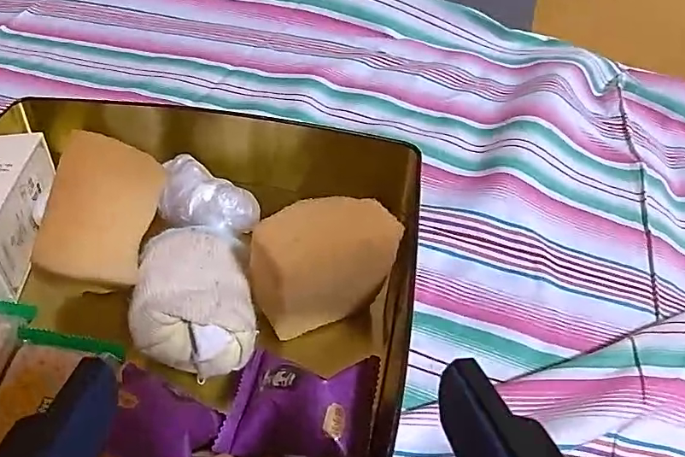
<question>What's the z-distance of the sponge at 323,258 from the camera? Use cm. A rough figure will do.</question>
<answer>22 cm or so.</answer>
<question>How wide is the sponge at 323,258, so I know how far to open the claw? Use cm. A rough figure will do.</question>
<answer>I'd put it at 7 cm.</answer>
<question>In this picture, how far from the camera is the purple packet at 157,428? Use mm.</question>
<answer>It's roughly 176 mm from the lens.</answer>
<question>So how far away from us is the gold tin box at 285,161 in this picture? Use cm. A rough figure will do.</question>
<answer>The depth is 31 cm.</answer>
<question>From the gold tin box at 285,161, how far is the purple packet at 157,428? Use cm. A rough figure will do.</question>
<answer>~18 cm</answer>
